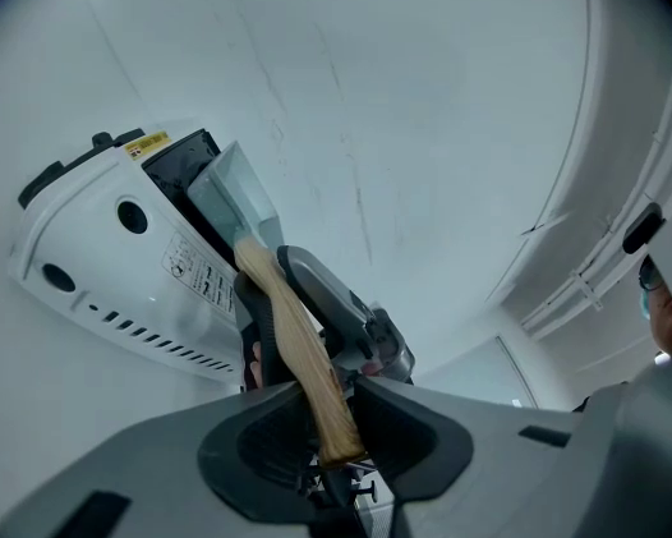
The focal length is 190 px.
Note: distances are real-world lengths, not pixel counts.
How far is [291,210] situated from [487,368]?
2.562 m

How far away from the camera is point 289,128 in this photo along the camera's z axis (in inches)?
12.63

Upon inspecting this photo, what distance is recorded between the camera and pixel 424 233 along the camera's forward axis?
0.647m

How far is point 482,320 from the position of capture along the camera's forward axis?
192.8 cm

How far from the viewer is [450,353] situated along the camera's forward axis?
187.1 cm

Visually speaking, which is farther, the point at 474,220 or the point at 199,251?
the point at 474,220

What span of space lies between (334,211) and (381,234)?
0.598 feet

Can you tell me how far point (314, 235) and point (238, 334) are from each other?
0.390m

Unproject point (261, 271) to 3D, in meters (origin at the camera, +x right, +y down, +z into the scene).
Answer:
(-0.046, 0.001, 0.114)

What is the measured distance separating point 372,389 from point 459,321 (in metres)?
2.132

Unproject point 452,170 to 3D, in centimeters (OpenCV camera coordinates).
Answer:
(33.9, -29.1, 49.2)

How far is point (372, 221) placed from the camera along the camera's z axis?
0.544 meters

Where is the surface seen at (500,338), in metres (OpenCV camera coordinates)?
(1.937, 0.764, 1.792)

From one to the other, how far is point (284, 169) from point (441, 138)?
393mm

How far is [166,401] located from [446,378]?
241.4cm

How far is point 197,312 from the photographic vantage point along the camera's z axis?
0.120 meters

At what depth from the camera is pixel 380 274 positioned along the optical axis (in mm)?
733

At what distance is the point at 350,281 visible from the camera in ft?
2.330

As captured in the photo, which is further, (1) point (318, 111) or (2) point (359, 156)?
(2) point (359, 156)

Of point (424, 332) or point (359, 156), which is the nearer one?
point (359, 156)

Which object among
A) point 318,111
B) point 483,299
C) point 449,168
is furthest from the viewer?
point 483,299

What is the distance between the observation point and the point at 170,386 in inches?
5.06

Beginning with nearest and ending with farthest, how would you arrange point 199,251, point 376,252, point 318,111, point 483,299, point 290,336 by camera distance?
point 290,336, point 199,251, point 318,111, point 376,252, point 483,299
